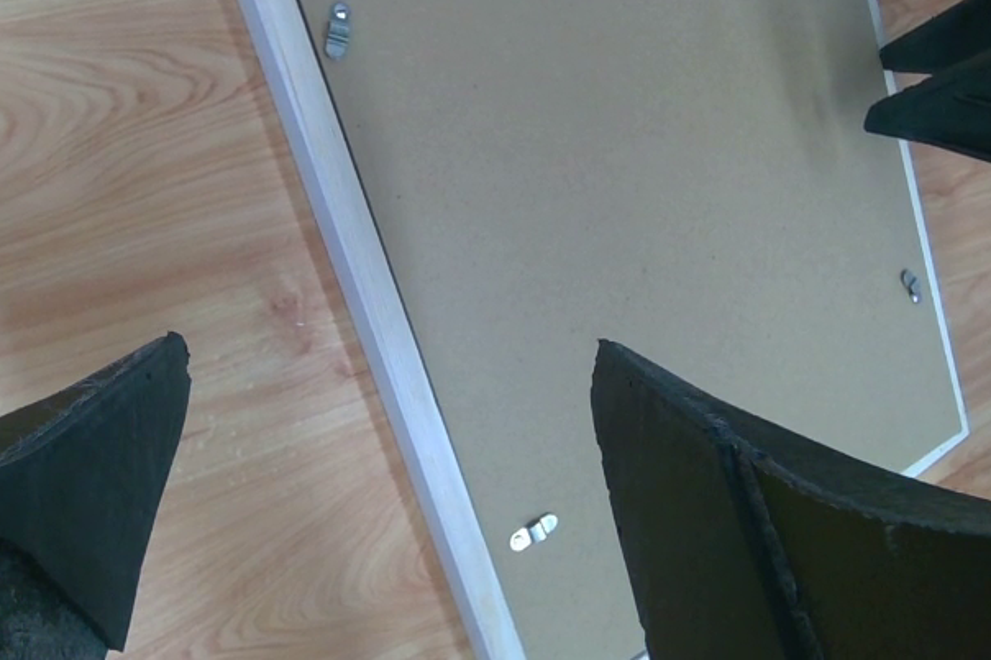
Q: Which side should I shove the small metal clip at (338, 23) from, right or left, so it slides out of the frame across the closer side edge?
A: Right
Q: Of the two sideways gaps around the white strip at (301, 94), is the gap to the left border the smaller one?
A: Yes
